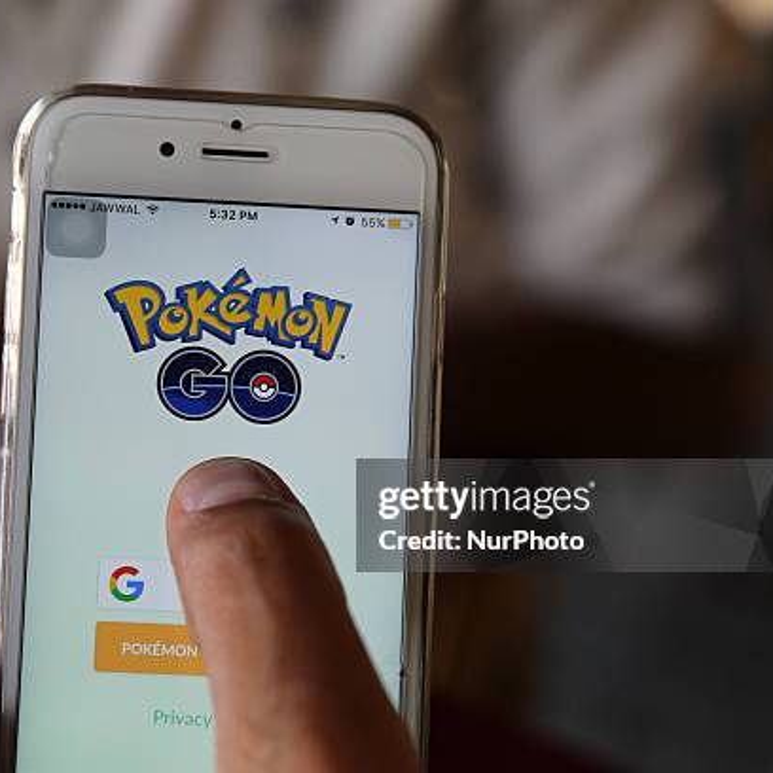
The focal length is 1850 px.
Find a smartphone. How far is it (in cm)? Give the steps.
Location: (192, 372)
Edges: (84, 770), (283, 99)
Size in the image = √((283 - 84)² + (770 - 99)²) = 700 px
Physical size ≈ 11.1 cm
Distance = focal length × physical size / size in the image = 1850 × 11.1 / 700 = 29.3 cm
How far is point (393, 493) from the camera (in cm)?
29.6
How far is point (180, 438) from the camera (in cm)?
29.2
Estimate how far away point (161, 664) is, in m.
0.29
